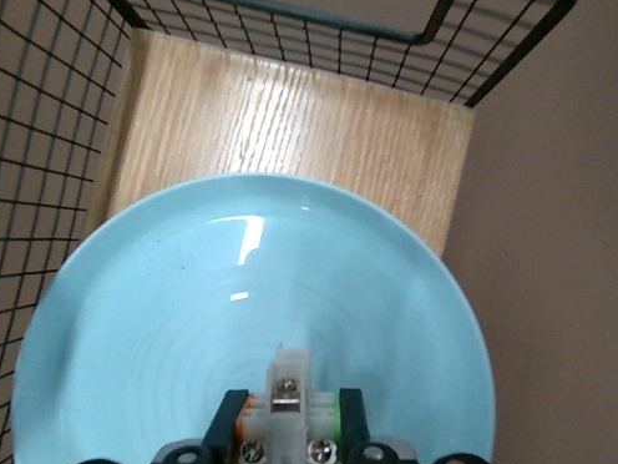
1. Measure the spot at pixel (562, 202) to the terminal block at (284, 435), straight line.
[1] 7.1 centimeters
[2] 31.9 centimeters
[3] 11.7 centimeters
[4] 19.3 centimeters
2
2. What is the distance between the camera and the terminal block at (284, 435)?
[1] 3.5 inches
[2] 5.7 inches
2
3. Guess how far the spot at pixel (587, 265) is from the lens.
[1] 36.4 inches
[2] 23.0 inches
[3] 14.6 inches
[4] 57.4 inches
3
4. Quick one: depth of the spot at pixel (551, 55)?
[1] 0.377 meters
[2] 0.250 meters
1
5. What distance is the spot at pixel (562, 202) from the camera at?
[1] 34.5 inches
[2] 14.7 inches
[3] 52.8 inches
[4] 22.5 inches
2
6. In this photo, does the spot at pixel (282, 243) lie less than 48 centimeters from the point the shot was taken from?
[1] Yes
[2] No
1
